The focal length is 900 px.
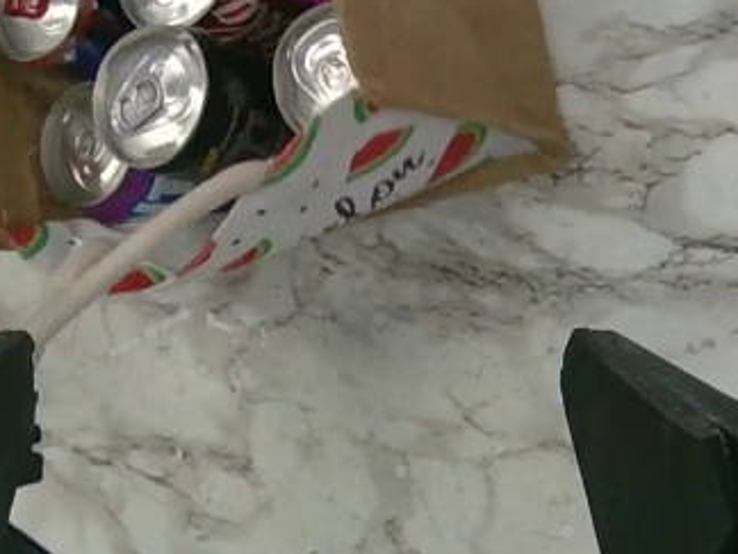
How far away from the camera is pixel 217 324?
19.32 inches

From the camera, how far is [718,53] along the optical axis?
382 millimetres

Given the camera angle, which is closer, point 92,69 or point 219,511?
point 92,69

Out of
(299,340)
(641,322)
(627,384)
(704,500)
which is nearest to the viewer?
(704,500)

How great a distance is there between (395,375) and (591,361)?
0.312m

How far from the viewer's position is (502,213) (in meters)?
0.423

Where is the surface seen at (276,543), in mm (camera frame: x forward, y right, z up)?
(474, -49, -139)

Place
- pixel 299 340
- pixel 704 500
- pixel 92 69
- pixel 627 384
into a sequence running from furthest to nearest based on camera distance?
pixel 299 340, pixel 92 69, pixel 627 384, pixel 704 500

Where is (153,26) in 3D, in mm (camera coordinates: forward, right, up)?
(329, -81, 94)

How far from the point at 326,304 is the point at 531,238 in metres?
0.111

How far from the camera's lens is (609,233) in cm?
40.2

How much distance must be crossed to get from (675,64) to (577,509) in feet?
0.659

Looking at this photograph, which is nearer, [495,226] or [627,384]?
[627,384]

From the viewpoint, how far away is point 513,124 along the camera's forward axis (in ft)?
1.123

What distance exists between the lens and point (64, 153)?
365 millimetres

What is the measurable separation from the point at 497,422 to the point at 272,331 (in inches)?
5.07

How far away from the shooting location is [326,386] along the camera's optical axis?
462 millimetres

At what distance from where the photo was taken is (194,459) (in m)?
0.497

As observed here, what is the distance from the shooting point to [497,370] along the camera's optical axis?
0.424 m

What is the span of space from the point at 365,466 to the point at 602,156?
189 mm

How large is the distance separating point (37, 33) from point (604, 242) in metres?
0.258

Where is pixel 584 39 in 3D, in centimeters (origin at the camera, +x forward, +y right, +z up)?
(40.7, 9.8, 10.8)

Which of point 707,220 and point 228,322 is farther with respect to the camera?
point 228,322
